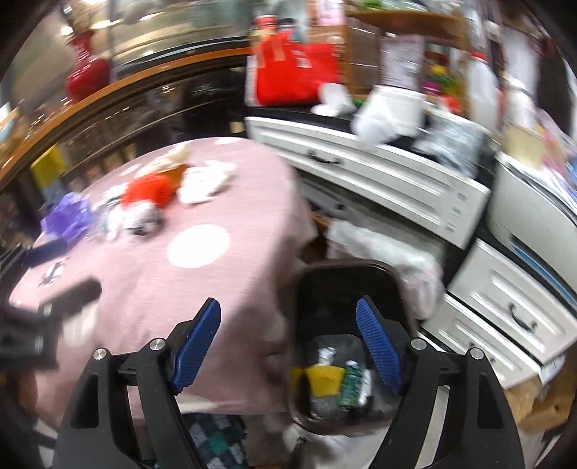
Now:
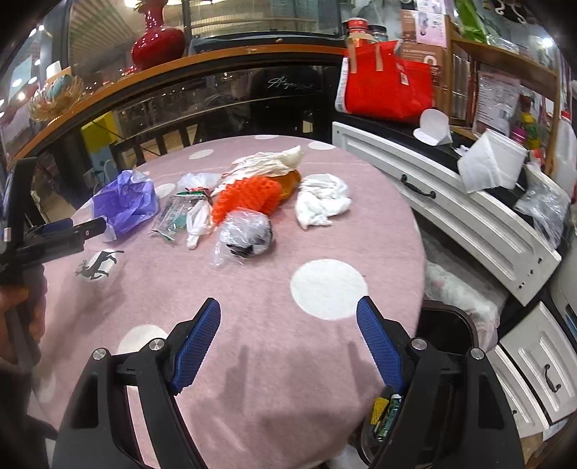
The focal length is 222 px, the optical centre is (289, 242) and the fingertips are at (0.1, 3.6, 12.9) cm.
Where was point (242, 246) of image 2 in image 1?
[134, 227]
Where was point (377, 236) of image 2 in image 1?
[249, 200]
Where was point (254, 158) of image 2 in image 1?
[153, 162]
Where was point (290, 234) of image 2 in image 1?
[178, 213]
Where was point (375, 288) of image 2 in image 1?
[237, 239]
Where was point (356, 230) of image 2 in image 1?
[232, 199]
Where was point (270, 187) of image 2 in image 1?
[159, 180]
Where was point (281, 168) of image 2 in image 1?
[167, 164]
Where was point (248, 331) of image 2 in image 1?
[139, 286]
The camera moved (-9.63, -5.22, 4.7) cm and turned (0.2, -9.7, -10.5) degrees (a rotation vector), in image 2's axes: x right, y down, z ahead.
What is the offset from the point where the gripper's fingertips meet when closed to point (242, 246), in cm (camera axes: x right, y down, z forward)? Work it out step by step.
Same point in image 1: (134, 227)
Lens distortion: too large to triangulate
Estimated depth ~ 20.5 cm
Right of the camera ~ -4.5 cm
Down from the camera ~ 0.4 cm
From the fingertips = (right, down, depth) - fingertips = (-4.5, 0.4, 20.5) - (0.1, 3.6, 12.9) = (-4.6, -3.2, 7.6) cm
Between the fingers? no
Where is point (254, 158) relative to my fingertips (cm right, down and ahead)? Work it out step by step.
Same point in image 1: (153, 162)
Lens distortion: too large to triangulate
Estimated depth ~ 28.2 cm
Right of the camera ~ -4.8 cm
Down from the camera ~ -11.3 cm
From the fingertips = (right, down, depth) - fingertips = (-4.8, -11.3, 28.2) - (0.1, 3.6, 12.9) = (-4.9, -14.9, 15.3) cm
Between the fingers? no
